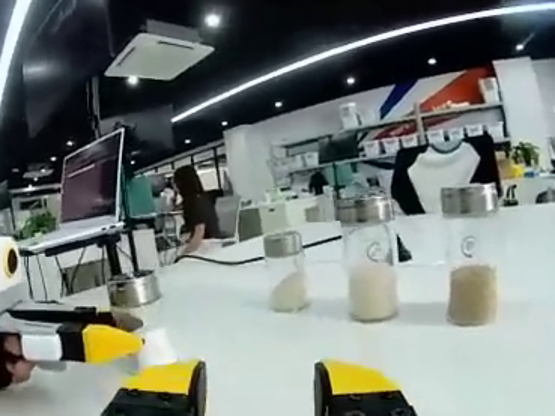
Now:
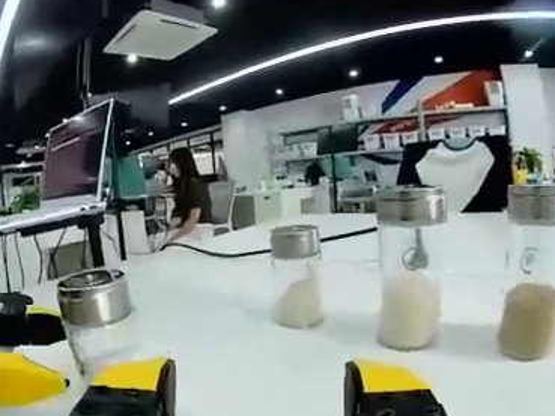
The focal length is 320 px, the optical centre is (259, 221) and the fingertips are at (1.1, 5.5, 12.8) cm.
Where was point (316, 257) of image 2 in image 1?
[300, 256]
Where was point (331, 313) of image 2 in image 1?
[314, 299]
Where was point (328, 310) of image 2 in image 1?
[312, 297]
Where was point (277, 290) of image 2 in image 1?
[271, 285]
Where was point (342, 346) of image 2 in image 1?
[322, 322]
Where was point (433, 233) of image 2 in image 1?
[387, 230]
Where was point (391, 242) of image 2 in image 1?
[353, 240]
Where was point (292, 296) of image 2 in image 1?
[283, 288]
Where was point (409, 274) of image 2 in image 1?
[372, 264]
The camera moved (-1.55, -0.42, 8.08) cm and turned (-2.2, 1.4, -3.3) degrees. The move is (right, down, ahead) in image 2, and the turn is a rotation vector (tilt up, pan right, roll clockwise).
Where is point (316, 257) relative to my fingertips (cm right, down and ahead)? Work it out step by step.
Match in image 1: (300, 256)
Lens distortion: small
Corrected for the turn = (300, 256) rotated by (2.2, -1.4, 3.3) degrees = (290, 246)
Parallax in x = 290 - 316 = -26 px
Pixels from centre = 290 - 259 = 31 px
Depth = (focal length * move right - pixels from centre * move ahead) / parallax = (320 * (-1.55) - 31 * 8.08) / (-26) = (-496 - 250.48) / (-26) = -746.48 / (-26) = 28.7 cm
Right of the camera = (x - centre x) * depth / focal length = (316 - 259) * 28.7 / 320 = 5.1 cm
Down from the camera = (y - centre y) * depth / focal length = (257 - 221) * 28.7 / 320 = 3.2 cm
Offset = (right, down, depth) - fingertips = (5.1, 3.2, 28.7) - (1.1, 5.5, 12.8) = (4.0, -2.3, 15.9) cm
Between the fingers? no
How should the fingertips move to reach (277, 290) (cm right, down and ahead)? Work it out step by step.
Match in image 1: (271, 285)
Lens distortion: small
Corrected for the turn = (271, 285) rotated by (2.2, -1.4, 3.3) degrees = (260, 273)
Parallax in x = 260 - 277 = -17 px
Pixels from centre = 260 - 259 = 1 px
Depth = (focal length * move right - pixels from centre * move ahead) / parallax = (320 * (-1.55) - 1 * 8.08) / (-17) = (-496 - 8.08) / (-17) = -504.08 / (-17) = 29.7 cm
Right of the camera = (x - centre x) * depth / focal length = (277 - 259) * 29.7 / 320 = 1.7 cm
Down from the camera = (y - centre y) * depth / focal length = (290 - 221) * 29.7 / 320 = 6.4 cm
Offset = (right, down, depth) - fingertips = (1.7, 6.4, 29.7) - (1.1, 5.5, 12.8) = (0.6, 0.9, 16.9) cm
Between the fingers? no
